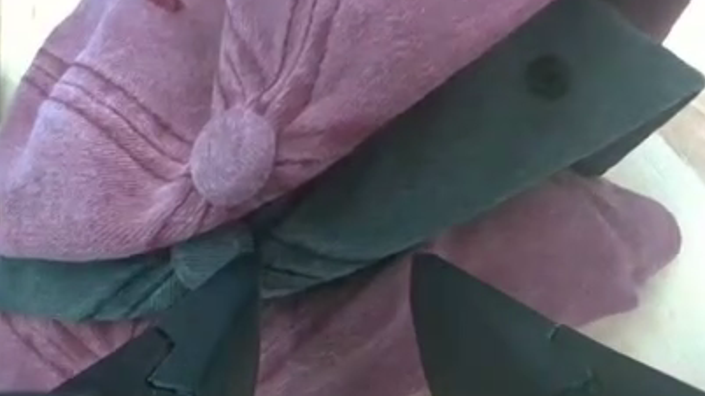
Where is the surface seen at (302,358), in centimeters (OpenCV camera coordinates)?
(-1.1, 3.3, 11.8)

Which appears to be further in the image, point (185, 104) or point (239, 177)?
point (185, 104)

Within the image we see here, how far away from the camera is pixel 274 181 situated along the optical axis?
0.307 ft

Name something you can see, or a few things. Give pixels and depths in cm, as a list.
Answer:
- maroon cap (320, 37): 9.2 cm
- dark grey-green cap (495, 125): 10.6 cm

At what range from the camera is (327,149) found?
9.3cm

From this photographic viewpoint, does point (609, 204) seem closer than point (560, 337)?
No

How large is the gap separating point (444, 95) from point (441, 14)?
0.020 meters

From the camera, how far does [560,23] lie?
112 millimetres

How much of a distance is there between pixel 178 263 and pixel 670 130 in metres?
0.156

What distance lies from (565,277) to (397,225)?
0.043 meters

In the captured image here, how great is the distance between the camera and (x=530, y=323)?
0.079m

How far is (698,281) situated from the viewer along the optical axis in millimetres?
163

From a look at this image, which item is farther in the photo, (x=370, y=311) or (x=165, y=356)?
(x=370, y=311)

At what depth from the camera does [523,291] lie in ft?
0.403

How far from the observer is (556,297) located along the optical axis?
0.408ft

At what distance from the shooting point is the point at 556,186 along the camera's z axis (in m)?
0.124

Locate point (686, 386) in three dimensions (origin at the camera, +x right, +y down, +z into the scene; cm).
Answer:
(3.6, 2.0, 6.6)

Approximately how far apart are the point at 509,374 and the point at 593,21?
0.241 feet
